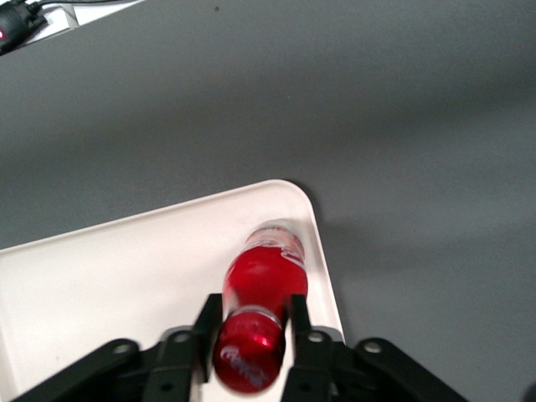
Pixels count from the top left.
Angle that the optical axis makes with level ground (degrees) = 83°
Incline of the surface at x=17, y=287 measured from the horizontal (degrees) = 0°
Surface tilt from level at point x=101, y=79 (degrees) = 0°
